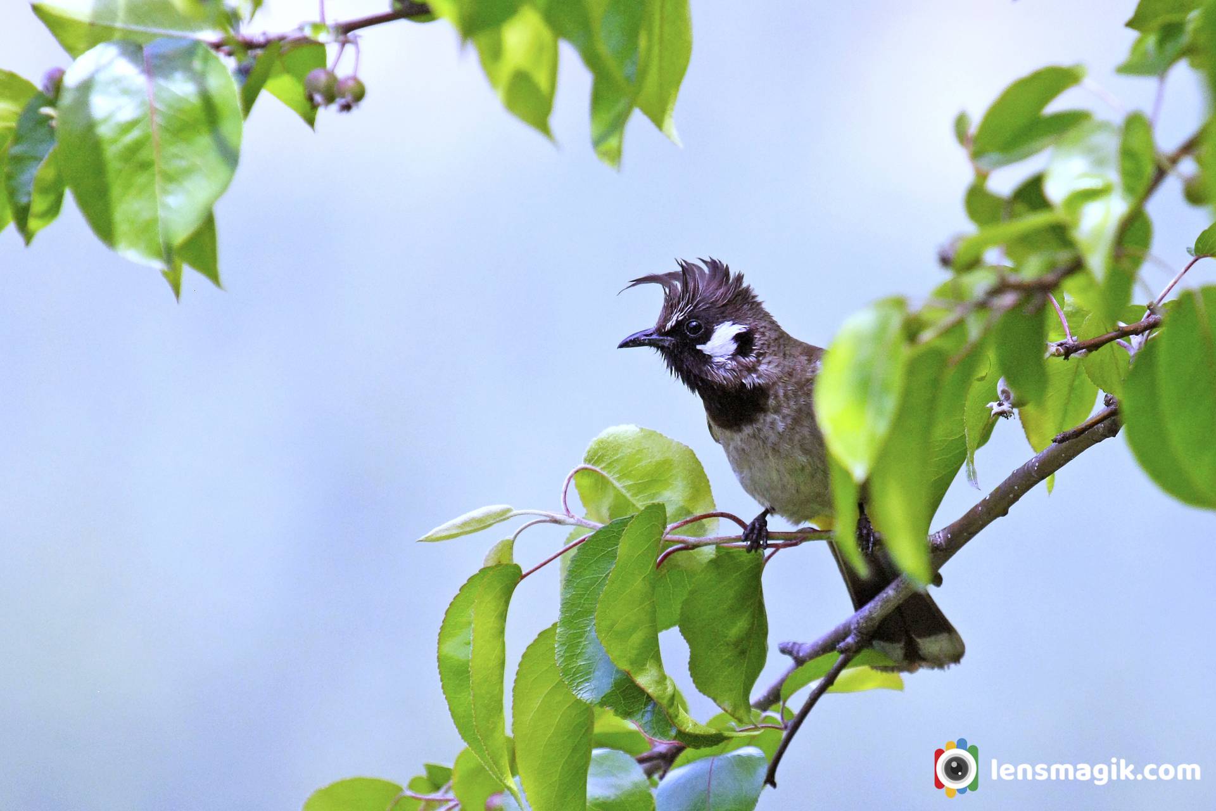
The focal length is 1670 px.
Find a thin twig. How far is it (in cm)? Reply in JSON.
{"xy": [955, 538], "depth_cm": 55.9}
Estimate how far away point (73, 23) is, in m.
0.473
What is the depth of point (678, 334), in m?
0.781
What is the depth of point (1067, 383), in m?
0.562
